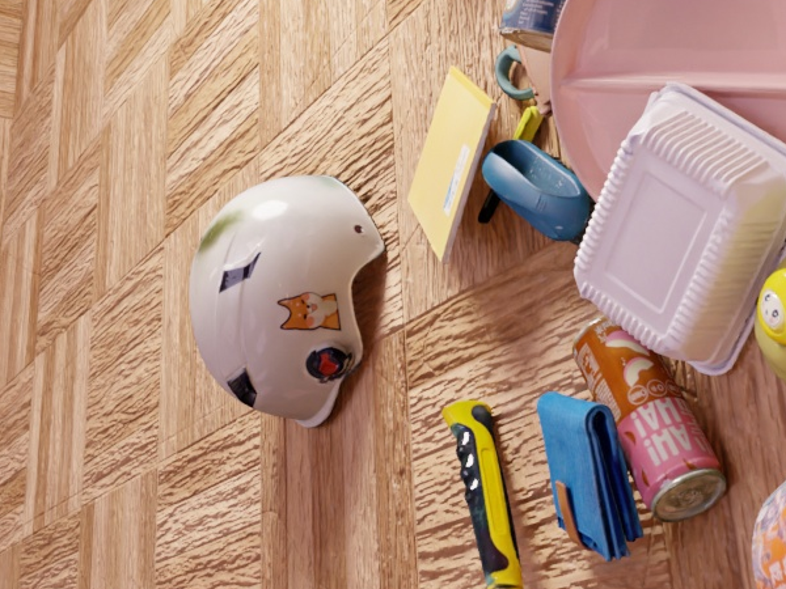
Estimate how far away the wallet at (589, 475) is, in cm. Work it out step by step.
Edges: (571, 396), (608, 561)
Physical span across the view ≈ 12.0 cm
Span in pixels = √((608 - 571)² + (561 - 396)²) = 169 px
Focal length ≈ 1200 px
Distance from the camera = focal length · physical span / span in pixels = 1200 · 12.0 / 169 = 85.2 cm
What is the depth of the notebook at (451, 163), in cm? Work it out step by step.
Edges: (479, 87), (429, 246)
Physical span across the view ≈ 15.2 cm
Span in pixels = √((479 - 429)² + (246 - 87)²) = 167 px
Distance from the camera = focal length · physical span / span in pixels = 1200 · 15.2 / 167 = 109.2 cm
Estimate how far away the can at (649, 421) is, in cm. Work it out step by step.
Edges: (596, 321), (694, 516)
Physical span across the view ≈ 15.3 cm
Span in pixels = √((694 - 596)² + (516 - 321)²) = 218 px
Distance from the camera = focal length · physical span / span in pixels = 1200 · 15.3 / 218 = 84.2 cm
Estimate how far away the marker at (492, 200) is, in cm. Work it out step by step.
Edges: (536, 105), (484, 224)
Physical span across the view ≈ 11.6 cm
Span in pixels = √((536 - 484)² + (224 - 105)²) = 130 px
Distance from the camera = focal length · physical span / span in pixels = 1200 · 11.6 / 130 = 107.1 cm
